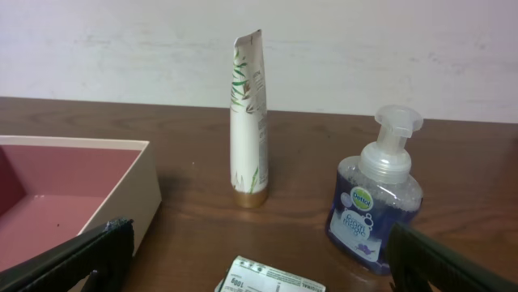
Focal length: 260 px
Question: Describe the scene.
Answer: A dark brown wooden surface stands against a pale wall, with a pump bottle on the right and a white, leaf-patterned tube standing upright near the middle. On the left is part of a box with a pinkish inside, and a white item with printing on it is partly visible at the bottom. Dark gripper fingers show at the lower corners.

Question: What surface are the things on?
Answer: They are on a dark brown wooden surface in front of a pale wall.

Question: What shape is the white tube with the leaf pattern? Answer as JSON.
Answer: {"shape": "tall tube, flattened at the top"}

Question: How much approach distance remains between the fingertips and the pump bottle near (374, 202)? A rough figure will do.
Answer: 12 centimeters

